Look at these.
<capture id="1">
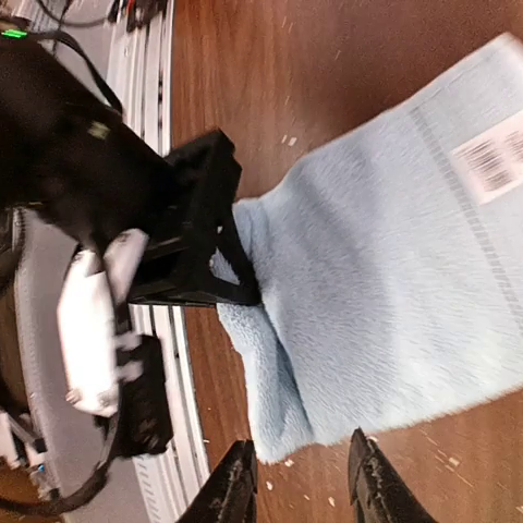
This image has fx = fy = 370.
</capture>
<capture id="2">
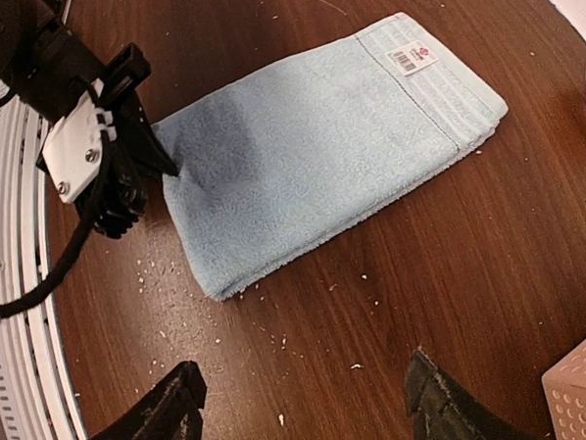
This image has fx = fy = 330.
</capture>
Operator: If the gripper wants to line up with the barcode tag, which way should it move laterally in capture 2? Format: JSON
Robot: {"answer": "right"}
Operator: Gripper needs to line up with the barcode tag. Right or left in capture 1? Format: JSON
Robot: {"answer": "right"}
